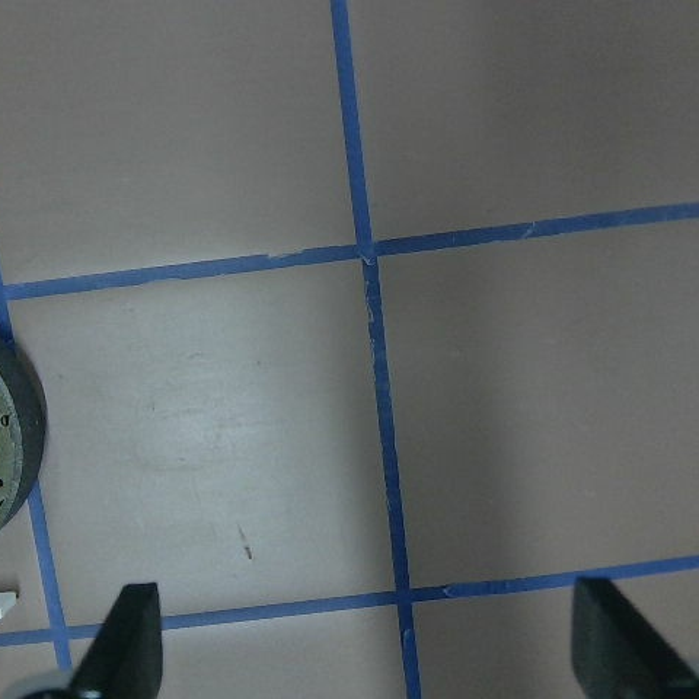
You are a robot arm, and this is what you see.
Operator: The brake shoe at (0,437): still ahead of the fingertips after they advance 60 centimetres in the direction they face? True or false?
Robot: False
Operator: Is the gripper more to the left than the brake shoe at (0,437) is? True or false?
Robot: False
